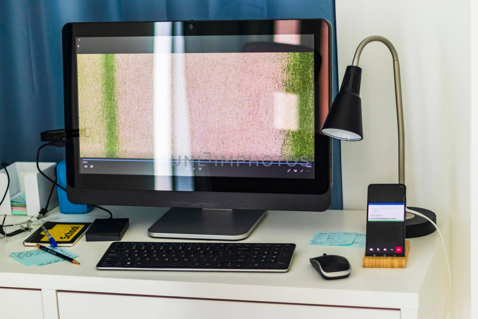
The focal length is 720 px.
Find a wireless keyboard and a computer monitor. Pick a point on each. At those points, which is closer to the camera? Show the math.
Wireless keyboard: at (198, 256), depth ≈ 142.0 cm
Computer monitor: at (200, 120), depth ≈ 156.3 cm
Comparison: 142.0 < 156.3
Closer: wireless keyboard
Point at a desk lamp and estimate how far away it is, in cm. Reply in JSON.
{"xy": [351, 126], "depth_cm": 139.9}
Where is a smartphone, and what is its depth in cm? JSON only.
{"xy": [385, 220], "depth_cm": 141.0}
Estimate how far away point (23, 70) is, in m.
1.93
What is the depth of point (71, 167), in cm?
163.6
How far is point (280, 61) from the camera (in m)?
1.52
